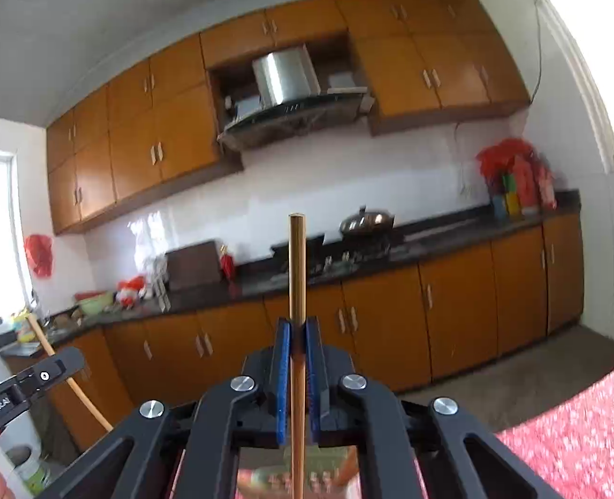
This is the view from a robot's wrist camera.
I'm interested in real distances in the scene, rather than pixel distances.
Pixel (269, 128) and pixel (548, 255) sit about 1.75 m from each other.
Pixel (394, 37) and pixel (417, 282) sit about 1.44 m from each other.
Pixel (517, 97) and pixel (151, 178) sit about 2.40 m from each other.
